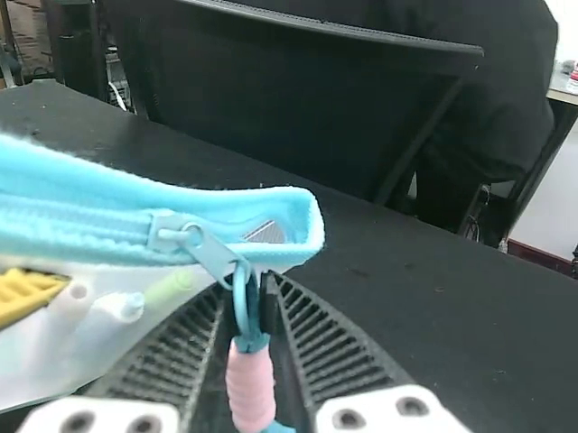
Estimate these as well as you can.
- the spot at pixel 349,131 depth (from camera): 47.8 centimeters
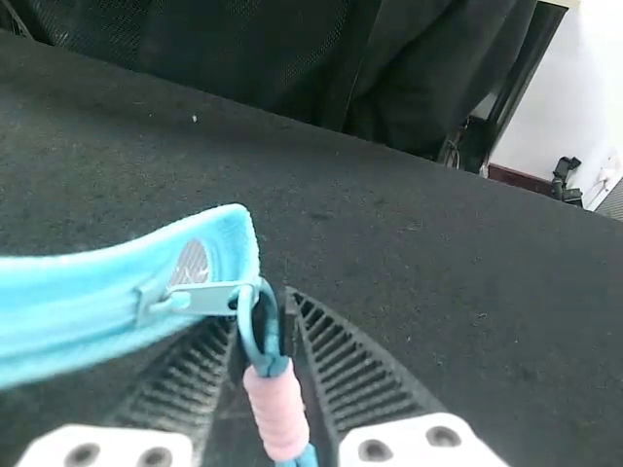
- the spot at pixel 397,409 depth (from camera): 8.7 centimeters
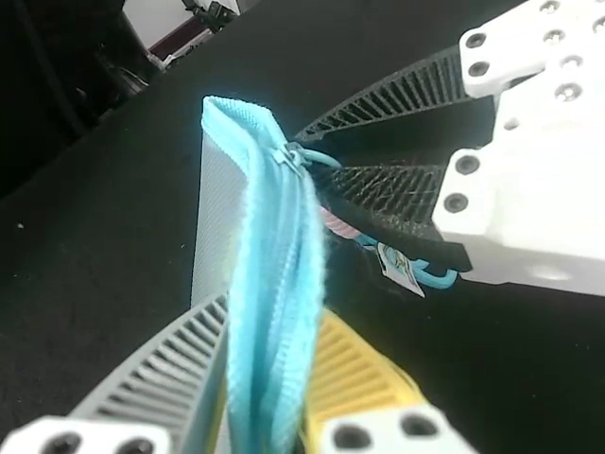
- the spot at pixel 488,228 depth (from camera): 10.6 centimeters
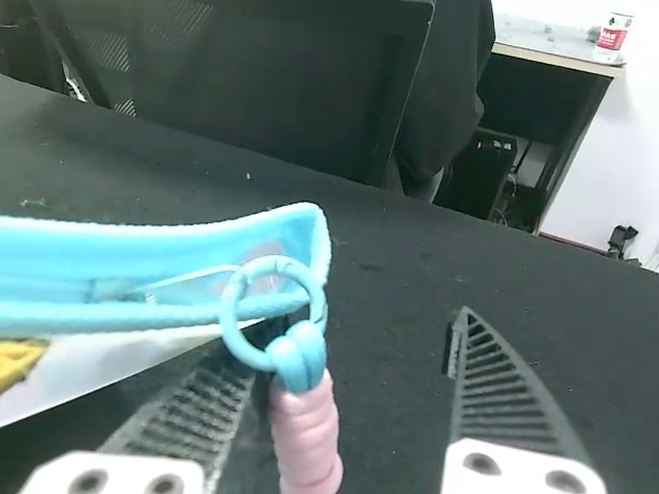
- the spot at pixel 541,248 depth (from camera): 39.4 centimeters
